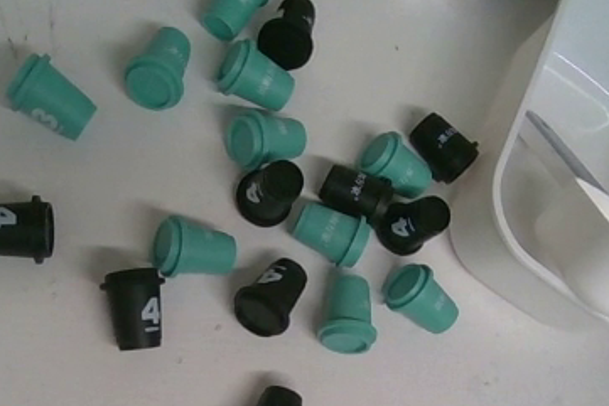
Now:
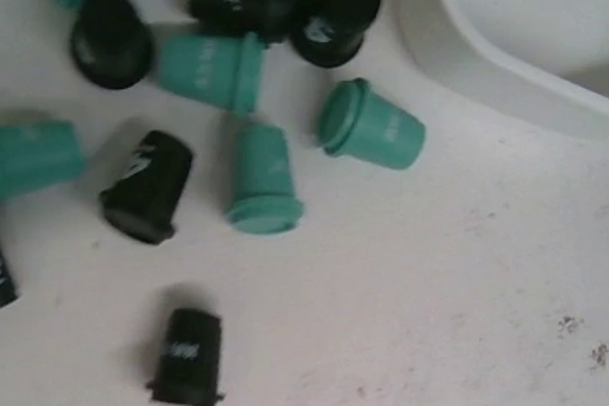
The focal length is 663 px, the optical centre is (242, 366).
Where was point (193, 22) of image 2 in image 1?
[319, 201]
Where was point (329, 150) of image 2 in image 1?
[393, 306]
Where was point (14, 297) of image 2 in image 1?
[157, 344]
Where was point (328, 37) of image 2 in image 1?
[408, 233]
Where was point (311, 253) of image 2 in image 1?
[365, 376]
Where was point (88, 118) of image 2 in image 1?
[240, 239]
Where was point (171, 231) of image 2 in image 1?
[285, 326]
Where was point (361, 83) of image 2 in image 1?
[426, 267]
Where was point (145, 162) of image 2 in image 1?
[278, 276]
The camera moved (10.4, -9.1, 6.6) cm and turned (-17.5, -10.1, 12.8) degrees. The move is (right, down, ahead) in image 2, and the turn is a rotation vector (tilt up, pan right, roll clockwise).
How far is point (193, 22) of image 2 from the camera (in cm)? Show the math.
Same point in image 1: (319, 201)
Lens distortion: small
With the camera's turn undone = (319, 201) rotated by (17.5, 10.1, -12.8) degrees = (390, -80)
Parallax in x = 390 - 193 = 197 px
Pixels from centre = 390 - 242 = 148 px
Depth = (focal length × move right - pixels from centre × move ahead) / parallax = (663 × 10.4 - 148 × 6.6) / 197 = (6895.2 - 976.8) / 197 = 5918.4 / 197 = 30.0 cm
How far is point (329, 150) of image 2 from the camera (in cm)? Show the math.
Same point in image 1: (393, 306)
Lens distortion: small
With the camera's turn undone = (393, 306) rotated by (17.5, 10.1, -12.8) degrees = (498, 27)
Parallax in x = 498 - 329 = 169 px
Pixels from centre = 498 - 242 = 256 px
Depth = (focal length × move right - pixels from centre × move ahead) / parallax = (663 × 10.4 - 256 × 6.6) / 169 = (6895.2 - 1689.6) / 169 = 5205.6 / 169 = 30.8 cm
